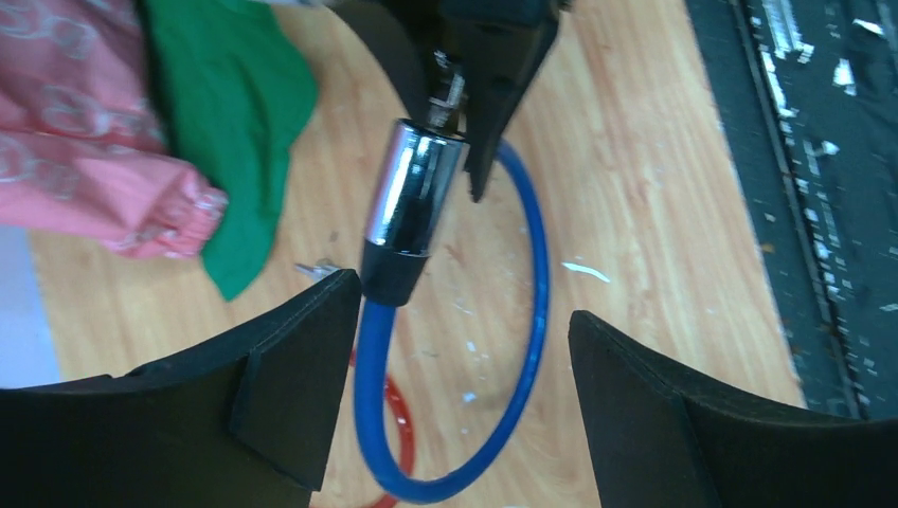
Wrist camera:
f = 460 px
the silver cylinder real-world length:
3.8 cm
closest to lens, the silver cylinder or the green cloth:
the silver cylinder
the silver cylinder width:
2.2 cm
